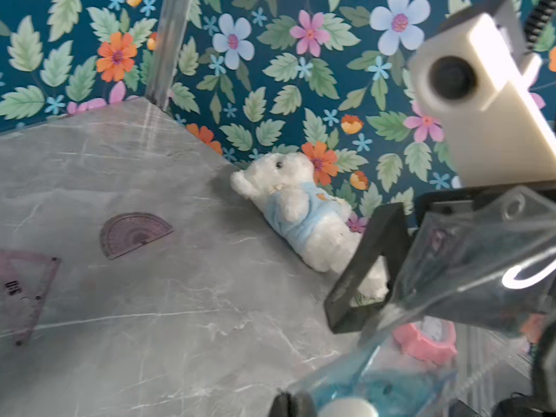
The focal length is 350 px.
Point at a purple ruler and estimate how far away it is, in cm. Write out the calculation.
Position in the image: (25, 270)
Edges: (12, 329), (28, 251)
Size in the image = sqrt((28 - 12)^2 + (329 - 251)^2) = 80 px
Actual size: about 8.5 cm
Depth = focal length * actual size / size in the image = 350 * 8.5 / 80 = 37.2 cm
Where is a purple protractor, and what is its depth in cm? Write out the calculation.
Position in the image: (130, 230)
Edges: (100, 244), (158, 217)
Size in the image = sqrt((158 - 100)^2 + (244 - 217)^2) = 64 px
Actual size: about 8.4 cm
Depth = focal length * actual size / size in the image = 350 * 8.4 / 64 = 45.9 cm
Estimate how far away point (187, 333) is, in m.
0.42
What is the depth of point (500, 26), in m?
0.14
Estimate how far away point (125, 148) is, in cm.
59.0
